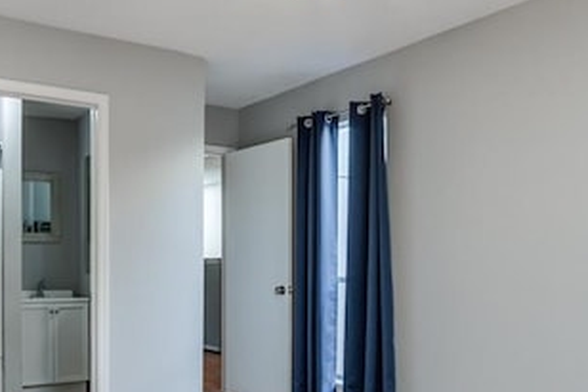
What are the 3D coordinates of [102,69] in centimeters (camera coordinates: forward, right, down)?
(368, -116, -76)

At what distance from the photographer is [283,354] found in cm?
465

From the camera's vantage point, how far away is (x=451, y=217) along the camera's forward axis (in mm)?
3846

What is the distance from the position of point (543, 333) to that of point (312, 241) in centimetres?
169

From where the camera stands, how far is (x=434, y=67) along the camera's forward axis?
401 cm

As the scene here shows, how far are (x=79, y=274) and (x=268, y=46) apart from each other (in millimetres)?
2876

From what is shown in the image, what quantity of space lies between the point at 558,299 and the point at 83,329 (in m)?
3.49

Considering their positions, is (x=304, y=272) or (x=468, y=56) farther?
(x=304, y=272)

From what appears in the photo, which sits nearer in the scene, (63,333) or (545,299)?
(545,299)

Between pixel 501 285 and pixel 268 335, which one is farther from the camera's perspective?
pixel 268 335

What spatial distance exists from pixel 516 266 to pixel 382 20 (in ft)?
5.05

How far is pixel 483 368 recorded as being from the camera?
11.8 feet

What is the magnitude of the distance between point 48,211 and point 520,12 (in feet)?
13.6

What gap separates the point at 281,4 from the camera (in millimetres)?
3416

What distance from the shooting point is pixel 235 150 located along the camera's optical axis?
5.52 metres

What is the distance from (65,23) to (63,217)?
102 inches

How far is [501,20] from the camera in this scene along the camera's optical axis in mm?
3693

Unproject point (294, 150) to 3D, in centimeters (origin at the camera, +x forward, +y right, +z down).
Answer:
(483, -2, -33)

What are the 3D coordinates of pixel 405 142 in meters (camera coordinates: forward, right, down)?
(4.13, 0.68, -0.32)

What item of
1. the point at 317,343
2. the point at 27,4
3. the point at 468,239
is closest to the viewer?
the point at 27,4

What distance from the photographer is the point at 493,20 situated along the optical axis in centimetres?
373

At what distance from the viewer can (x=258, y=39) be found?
154 inches

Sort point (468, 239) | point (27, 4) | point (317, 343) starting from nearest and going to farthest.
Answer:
point (27, 4) → point (468, 239) → point (317, 343)
